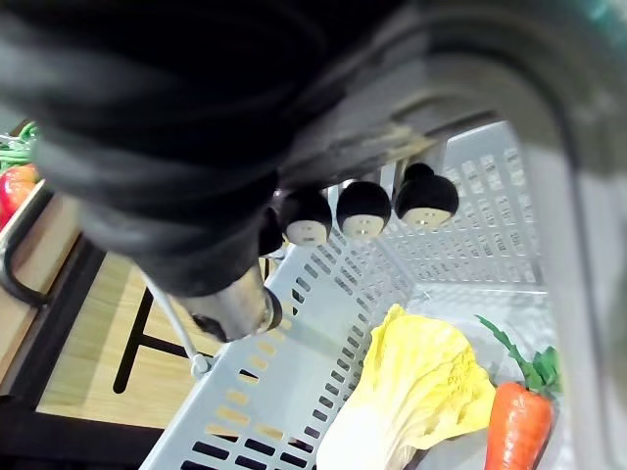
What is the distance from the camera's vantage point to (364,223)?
11.2 cm

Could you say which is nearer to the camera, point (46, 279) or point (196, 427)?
point (196, 427)

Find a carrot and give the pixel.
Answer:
[514,427]

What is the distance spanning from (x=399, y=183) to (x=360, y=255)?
0.701 ft

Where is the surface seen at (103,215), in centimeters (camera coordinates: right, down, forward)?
(-3.7, -0.6, 5.4)

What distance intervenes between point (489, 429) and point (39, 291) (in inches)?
19.06

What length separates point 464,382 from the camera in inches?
9.75

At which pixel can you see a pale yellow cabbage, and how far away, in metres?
[412, 391], 0.252 metres

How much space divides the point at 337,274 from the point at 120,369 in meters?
0.334

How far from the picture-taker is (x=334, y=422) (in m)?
0.270

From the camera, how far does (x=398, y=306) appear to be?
303 millimetres

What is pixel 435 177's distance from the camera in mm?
108

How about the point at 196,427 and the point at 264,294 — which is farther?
the point at 196,427

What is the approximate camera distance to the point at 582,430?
0.063 meters

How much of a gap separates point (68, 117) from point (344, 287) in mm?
288

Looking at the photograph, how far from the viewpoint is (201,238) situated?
5.9 cm

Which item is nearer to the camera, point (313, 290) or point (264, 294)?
point (264, 294)

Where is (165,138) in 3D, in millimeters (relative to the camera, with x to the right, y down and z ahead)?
(-22, -17, 47)

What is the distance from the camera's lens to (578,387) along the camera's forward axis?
0.198ft
